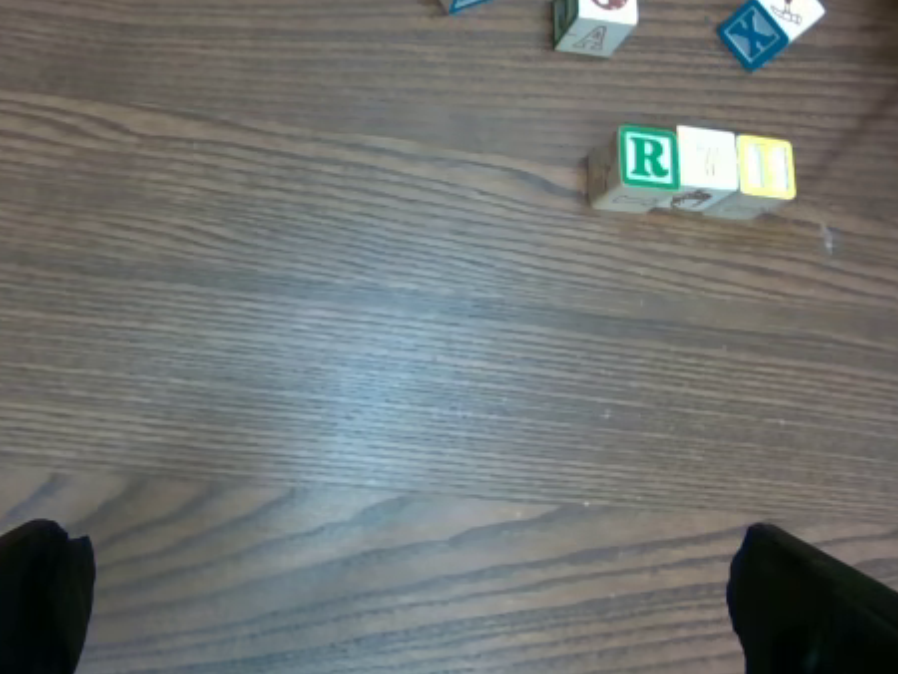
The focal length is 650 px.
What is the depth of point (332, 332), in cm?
28.6
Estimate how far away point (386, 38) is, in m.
0.317
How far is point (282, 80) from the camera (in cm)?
30.3
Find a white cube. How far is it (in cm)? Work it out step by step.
Position in the image: (595, 2)
Endpoints: (555, 14), (637, 14)
Size in the image = 637 - 555 = 82 px
True size ~ 3.9 cm
Depth = focal length * true size / size in the image = 650 * 3.9 / 82 = 30.9 cm
